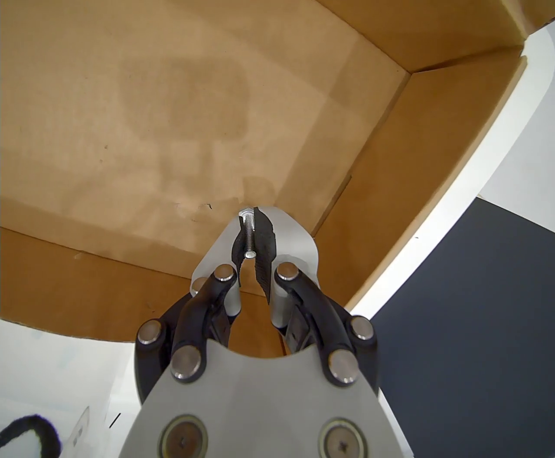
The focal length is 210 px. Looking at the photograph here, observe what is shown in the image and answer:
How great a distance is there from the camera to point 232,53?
0.362 feet

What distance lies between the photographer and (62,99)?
4.28 inches

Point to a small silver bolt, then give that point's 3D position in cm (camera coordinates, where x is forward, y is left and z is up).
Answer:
[248,234], at (12.6, 1.1, -0.7)

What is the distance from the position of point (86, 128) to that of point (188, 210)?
7.4 cm

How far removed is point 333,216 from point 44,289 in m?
0.188

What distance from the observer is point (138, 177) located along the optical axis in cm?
13.4

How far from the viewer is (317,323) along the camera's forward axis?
68mm

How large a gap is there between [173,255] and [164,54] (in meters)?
0.130

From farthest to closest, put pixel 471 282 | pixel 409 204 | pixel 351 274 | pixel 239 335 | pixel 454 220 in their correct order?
pixel 471 282
pixel 454 220
pixel 239 335
pixel 351 274
pixel 409 204

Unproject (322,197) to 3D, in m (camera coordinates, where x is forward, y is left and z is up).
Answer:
(0.155, -0.042, 0.019)

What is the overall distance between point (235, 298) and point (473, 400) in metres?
0.450

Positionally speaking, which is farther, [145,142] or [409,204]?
[145,142]

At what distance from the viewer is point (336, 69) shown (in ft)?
0.392

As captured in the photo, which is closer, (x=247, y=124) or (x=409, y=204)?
(x=409, y=204)

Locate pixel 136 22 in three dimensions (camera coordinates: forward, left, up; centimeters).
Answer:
(9.9, 6.6, 10.3)

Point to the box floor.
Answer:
(131, 109)

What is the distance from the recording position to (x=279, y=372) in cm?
5.6

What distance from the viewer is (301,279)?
0.271 feet

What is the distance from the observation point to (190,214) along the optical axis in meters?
0.150
